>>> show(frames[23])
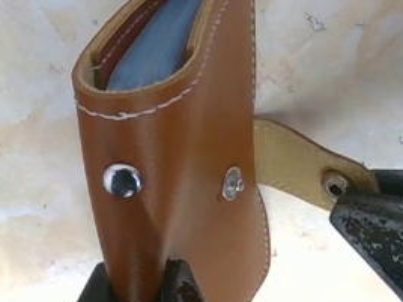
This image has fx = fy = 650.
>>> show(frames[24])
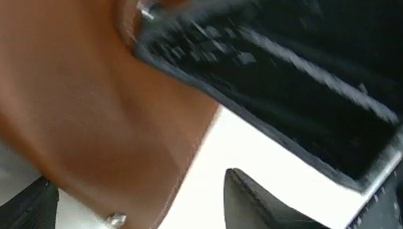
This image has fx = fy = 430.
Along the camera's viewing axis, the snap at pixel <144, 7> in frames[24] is 14cm out.
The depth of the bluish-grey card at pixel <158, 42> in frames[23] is 12cm.
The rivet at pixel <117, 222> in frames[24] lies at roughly 15cm from the camera.
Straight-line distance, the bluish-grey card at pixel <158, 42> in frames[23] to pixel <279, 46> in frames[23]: 6cm.
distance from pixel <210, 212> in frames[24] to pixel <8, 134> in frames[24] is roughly 11cm
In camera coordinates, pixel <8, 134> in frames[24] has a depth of 12cm.
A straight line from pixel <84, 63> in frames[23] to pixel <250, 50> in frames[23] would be 6cm long.
